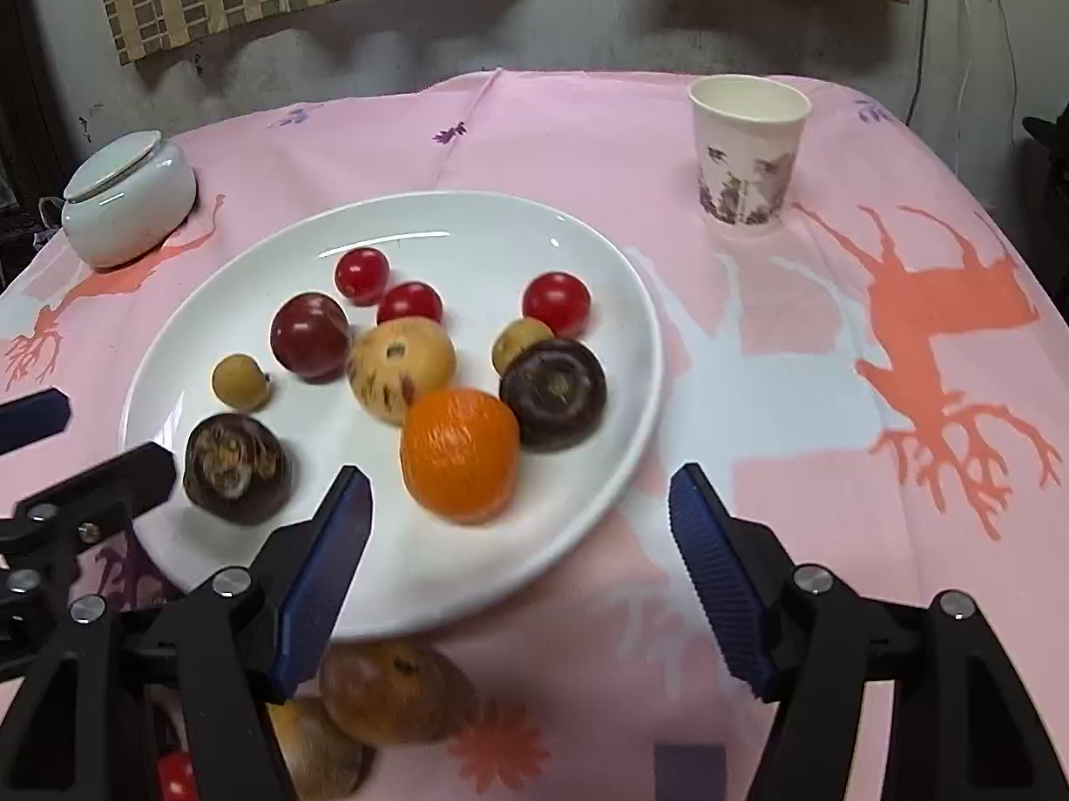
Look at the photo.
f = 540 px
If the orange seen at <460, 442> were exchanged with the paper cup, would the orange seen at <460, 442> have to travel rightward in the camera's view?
yes
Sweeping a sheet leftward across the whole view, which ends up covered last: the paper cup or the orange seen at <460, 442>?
the orange
